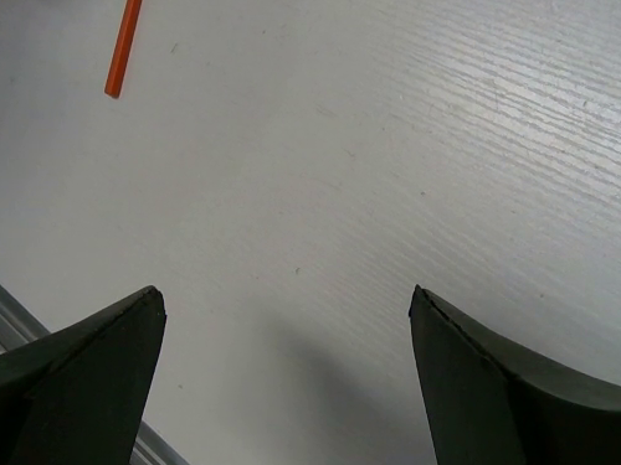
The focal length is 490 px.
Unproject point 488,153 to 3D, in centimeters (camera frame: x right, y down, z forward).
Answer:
(7.5, -3.3, 20.5)

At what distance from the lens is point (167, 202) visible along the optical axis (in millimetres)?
277

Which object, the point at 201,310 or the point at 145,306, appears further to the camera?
the point at 201,310

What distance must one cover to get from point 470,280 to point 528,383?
13.5 cm

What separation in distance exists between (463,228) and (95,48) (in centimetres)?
24.6

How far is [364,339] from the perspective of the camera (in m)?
0.23

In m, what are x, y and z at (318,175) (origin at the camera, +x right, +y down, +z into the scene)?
(0.004, -0.028, 0.238)

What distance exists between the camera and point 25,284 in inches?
13.04

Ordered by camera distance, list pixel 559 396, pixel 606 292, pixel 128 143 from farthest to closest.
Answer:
pixel 128 143 → pixel 606 292 → pixel 559 396

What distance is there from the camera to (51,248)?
32.0 centimetres

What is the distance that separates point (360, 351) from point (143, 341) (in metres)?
0.12

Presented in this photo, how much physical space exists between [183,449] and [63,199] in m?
0.17

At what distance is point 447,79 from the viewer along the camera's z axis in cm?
21.2

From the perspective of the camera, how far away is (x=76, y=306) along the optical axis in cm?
31.0

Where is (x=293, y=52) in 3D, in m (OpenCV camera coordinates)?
(-0.008, -0.089, 0.243)

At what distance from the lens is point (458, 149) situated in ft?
0.69

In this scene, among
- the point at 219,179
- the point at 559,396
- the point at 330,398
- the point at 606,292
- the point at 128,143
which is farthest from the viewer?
the point at 128,143

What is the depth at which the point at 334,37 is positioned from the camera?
0.767ft

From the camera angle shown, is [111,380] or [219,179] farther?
[219,179]

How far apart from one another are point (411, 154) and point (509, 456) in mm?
159

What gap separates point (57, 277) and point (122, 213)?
0.235ft

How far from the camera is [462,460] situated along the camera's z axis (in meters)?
0.10

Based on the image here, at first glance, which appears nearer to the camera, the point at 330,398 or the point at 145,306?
the point at 145,306
